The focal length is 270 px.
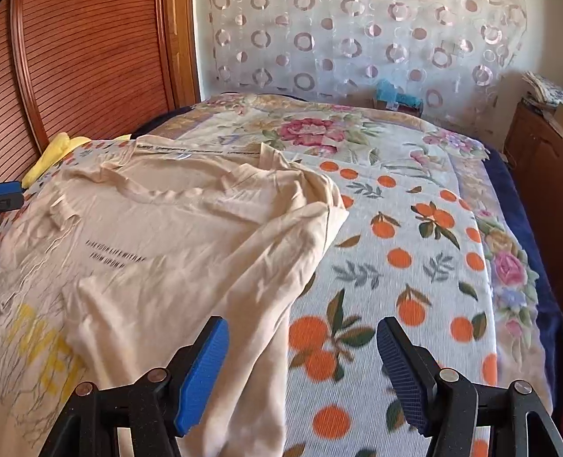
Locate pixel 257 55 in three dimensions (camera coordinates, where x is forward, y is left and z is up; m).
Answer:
(1.794, 0.197, 1.285)

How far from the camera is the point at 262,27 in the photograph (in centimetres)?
163.1

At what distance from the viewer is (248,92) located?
2022 mm

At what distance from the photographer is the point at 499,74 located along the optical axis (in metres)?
1.213

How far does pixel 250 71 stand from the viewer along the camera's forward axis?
190.1 cm

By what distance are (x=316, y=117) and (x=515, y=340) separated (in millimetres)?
1115

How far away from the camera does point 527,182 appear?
1.171 metres

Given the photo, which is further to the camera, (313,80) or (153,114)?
(313,80)

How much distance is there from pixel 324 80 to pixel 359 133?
0.985 meters

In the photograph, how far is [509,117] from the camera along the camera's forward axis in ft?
4.460

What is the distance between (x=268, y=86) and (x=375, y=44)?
2.780 ft

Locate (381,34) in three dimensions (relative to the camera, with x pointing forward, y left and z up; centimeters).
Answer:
(144.5, -61.5, 130.5)

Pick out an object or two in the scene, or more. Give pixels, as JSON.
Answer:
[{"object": "orange-print blanket", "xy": [414, 260]}]

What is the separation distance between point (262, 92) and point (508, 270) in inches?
78.34

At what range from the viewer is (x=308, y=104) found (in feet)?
4.276

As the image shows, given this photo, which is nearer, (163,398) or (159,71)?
(163,398)

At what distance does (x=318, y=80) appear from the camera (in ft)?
5.941
